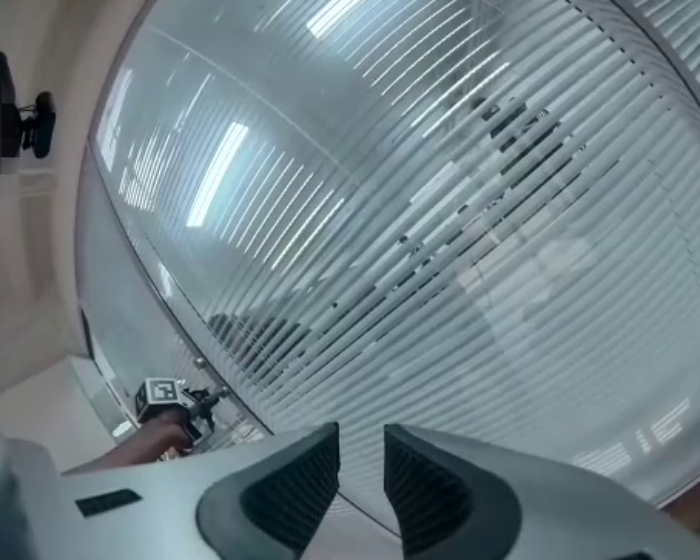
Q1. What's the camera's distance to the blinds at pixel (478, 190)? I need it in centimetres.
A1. 24.5 centimeters.

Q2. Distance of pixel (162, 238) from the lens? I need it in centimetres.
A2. 47.7 centimeters.

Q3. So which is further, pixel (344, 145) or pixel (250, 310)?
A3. Pixel (250, 310).

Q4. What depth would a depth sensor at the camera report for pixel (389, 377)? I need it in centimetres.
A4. 33.9 centimeters.

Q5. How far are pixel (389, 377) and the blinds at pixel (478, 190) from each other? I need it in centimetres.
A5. 28.9 centimeters.

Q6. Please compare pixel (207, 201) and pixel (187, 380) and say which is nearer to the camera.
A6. Pixel (207, 201).

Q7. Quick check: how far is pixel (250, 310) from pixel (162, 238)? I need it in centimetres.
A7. 31.5 centimeters.

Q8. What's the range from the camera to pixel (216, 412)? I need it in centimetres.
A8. 55.2 centimeters.

